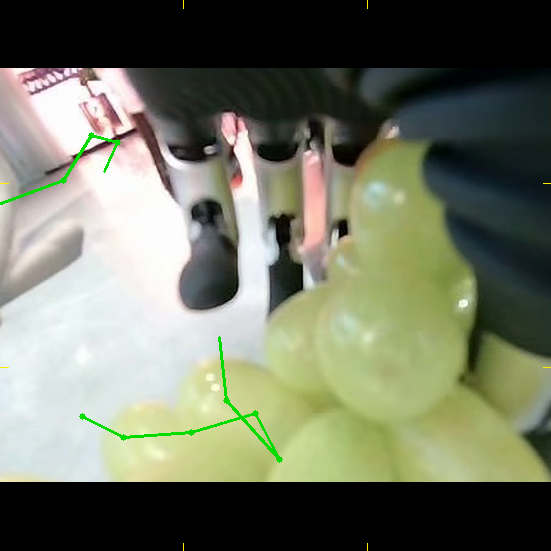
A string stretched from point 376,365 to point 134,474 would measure 51 millimeters.
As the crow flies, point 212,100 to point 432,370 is 63 millimeters.
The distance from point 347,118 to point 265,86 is 17 millimeters.
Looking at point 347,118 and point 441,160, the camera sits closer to point 441,160.
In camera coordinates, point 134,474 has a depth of 75 millimeters.
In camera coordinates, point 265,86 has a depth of 75 millimeters.
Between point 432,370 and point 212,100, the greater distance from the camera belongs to point 212,100.
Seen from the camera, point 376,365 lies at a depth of 61 millimeters.
